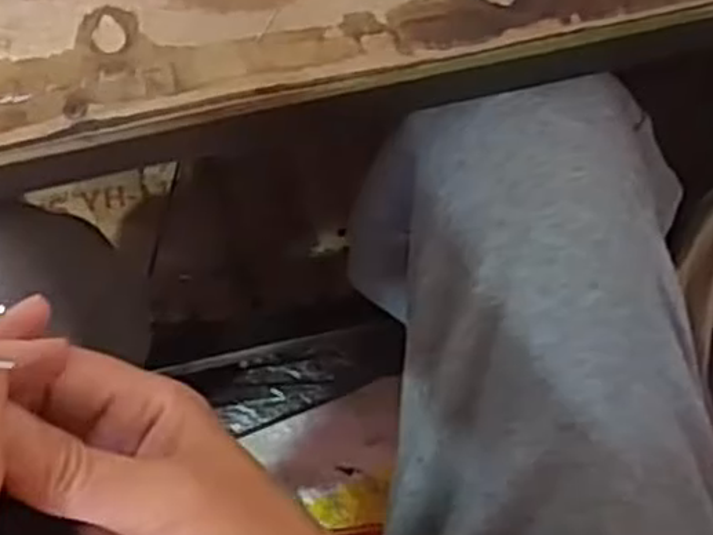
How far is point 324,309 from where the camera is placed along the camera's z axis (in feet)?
3.508

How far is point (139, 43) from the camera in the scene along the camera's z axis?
38.7cm

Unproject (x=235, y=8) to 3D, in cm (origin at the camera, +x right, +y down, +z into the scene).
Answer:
(-5.2, -11.0, 39.2)

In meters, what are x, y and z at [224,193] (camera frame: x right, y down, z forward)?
(-0.156, -0.087, 1.102)

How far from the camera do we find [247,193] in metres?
1.099

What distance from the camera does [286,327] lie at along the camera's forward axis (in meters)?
1.070

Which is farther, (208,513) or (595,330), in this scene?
(595,330)

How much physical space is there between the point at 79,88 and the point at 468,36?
16.2 cm

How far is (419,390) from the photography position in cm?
46.7

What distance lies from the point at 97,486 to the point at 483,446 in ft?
0.755

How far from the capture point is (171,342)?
1.062m

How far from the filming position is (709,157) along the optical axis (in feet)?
3.308

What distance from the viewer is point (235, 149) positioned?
3.610 ft

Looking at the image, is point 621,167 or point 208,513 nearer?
point 208,513

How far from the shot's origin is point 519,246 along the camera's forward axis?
1.393 feet

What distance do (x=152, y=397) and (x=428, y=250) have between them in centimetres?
21.0

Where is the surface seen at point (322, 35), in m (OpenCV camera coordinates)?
(-0.014, -0.097, 0.387)

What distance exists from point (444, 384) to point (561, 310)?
0.067 metres

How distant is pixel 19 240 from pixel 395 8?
0.715 ft

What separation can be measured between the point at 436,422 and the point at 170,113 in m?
0.190
